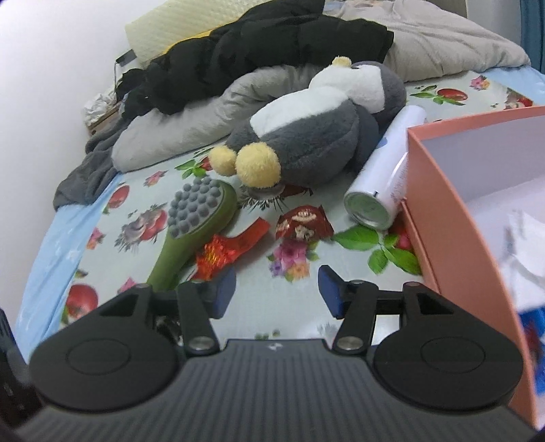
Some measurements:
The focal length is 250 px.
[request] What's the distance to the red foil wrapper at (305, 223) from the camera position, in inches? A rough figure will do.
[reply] 11 inches.
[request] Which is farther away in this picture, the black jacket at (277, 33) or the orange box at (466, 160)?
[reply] The black jacket.
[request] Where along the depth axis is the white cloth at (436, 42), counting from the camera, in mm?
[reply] 407 millimetres.
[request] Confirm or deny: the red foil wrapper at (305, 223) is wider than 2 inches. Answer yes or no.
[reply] No.
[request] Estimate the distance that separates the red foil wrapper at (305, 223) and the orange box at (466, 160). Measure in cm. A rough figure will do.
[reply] 18 centimetres.
